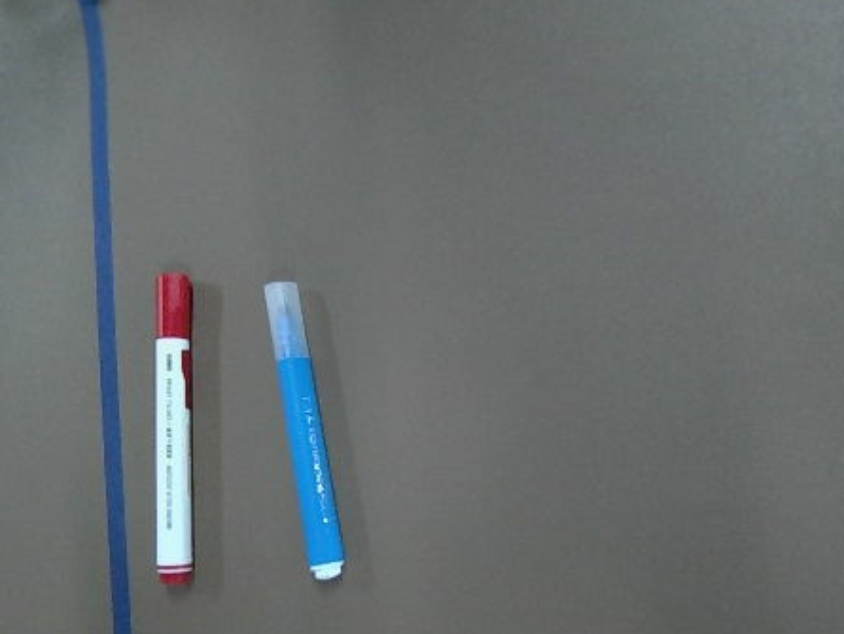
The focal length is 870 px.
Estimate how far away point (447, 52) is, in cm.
38.3
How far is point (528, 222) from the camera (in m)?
0.37
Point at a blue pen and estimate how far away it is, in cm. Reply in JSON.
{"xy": [303, 419], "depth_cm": 38.2}
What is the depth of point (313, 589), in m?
0.39
